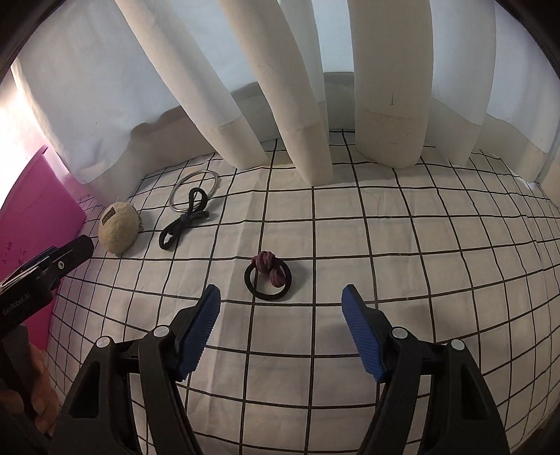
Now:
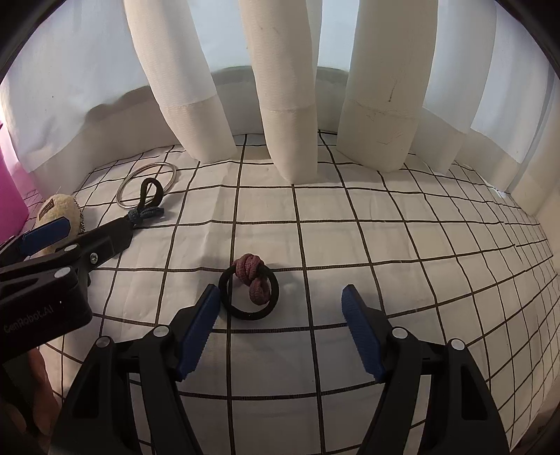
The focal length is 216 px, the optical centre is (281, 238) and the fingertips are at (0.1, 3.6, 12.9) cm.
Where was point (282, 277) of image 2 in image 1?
[296, 266]
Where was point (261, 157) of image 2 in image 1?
[287, 162]
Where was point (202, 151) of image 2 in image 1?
[237, 160]
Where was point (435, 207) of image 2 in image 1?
[447, 201]
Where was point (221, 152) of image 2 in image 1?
[253, 160]
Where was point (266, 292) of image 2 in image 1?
[282, 276]
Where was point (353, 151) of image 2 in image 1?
[368, 150]
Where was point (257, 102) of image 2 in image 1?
[274, 120]
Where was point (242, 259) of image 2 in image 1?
[260, 256]
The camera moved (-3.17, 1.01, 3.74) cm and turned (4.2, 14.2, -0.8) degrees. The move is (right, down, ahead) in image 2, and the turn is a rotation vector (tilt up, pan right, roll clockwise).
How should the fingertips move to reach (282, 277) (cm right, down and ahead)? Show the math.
In image 1: (296, 266)
Lens distortion: small
Without the rotation = (296, 266) rotated by (-4.2, -14.2, 0.8) degrees = (241, 283)
Shift in x = 241 - 282 = -41 px
Pixels from centre = 241 - 281 = -40 px
Depth = (focal length × move right - pixels from centre × move ahead) / shift = (216 × (-3.17) - (-40) × 3.74) / (-41) = (-684.72 - (-149.6)) / (-41) = -535.12 / (-41) = 13.1 cm
Right of the camera = (x - centre x) × depth / focal length = (282 - 281) × 13.1 / 216 = 0.1 cm
Down from the camera = (y - centre y) × depth / focal length = (277 - 238) × 13.1 / 216 = 2.4 cm
From the fingertips = (right, down, depth) - fingertips = (0.1, 2.4, 13.1) - (0.1, 3.6, 12.9) = (0.0, -1.2, 0.2) cm
Between the fingers? maybe
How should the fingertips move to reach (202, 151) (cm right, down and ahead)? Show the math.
In image 1: (237, 160)
Lens distortion: too large to triangulate
Estimated depth ≈ 19.1 cm
Right of the camera ≈ -7.8 cm
Down from the camera ≈ -8.6 cm
From the fingertips = (right, down, depth) - fingertips = (-7.8, -8.6, 19.1) - (0.1, 3.6, 12.9) = (-7.9, -12.2, 6.2) cm
Between the fingers? no
